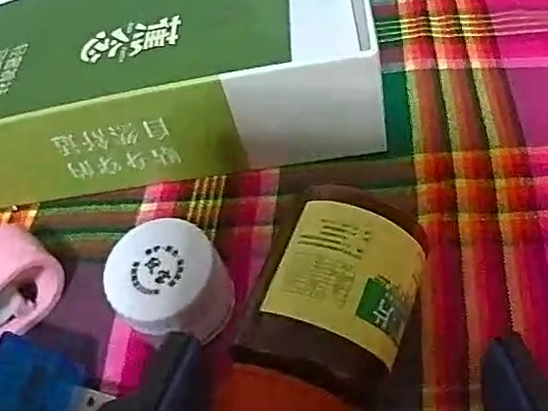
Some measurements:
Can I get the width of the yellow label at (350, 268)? about 0.026 m
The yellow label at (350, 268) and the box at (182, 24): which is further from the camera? the box
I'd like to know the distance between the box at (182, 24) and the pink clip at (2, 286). about 0.121 m
